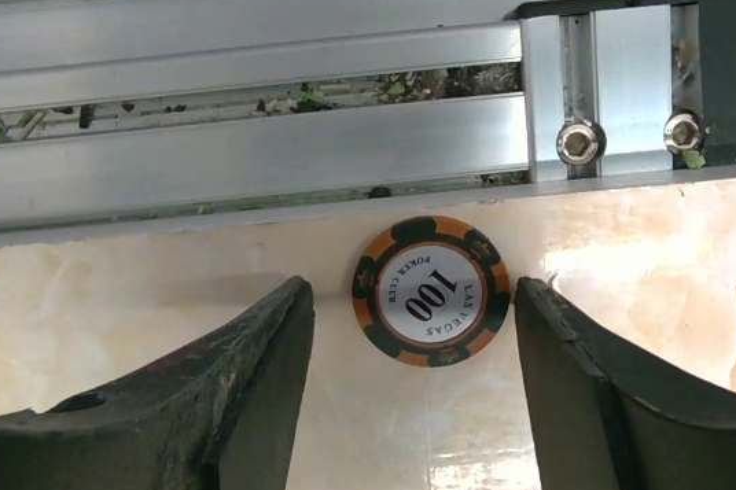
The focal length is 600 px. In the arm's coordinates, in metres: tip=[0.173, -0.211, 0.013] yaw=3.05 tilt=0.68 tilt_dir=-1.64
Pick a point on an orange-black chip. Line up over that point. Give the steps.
Orange-black chip: at (430, 282)
Where the gripper would land: (417, 285)
Offset right in the picture: about 0.003 m
Offset up in the picture: about 0.001 m
Picture right, in the arm's axes = (cos(yaw), sin(yaw)) = (cos(3.05), sin(3.05)) = (-0.996, 0.091)
Picture up, in the arm's axes = (-sin(yaw), cos(yaw)) = (-0.091, -0.996)
Move = offset right * picture right + offset up * picture up = 0.003 * (-0.996, 0.091) + 0.001 * (-0.091, -0.996) = (-0.003, -0.001) m
Goal = tip + move = (0.173, -0.211) + (-0.003, -0.001) = (0.170, -0.212) m
Length of the move = sqrt((-0.003)^2 + (-0.001)^2) = 0.003 m
Lined up before moving (within 0.02 m)? 0.003 < 0.02, so yes
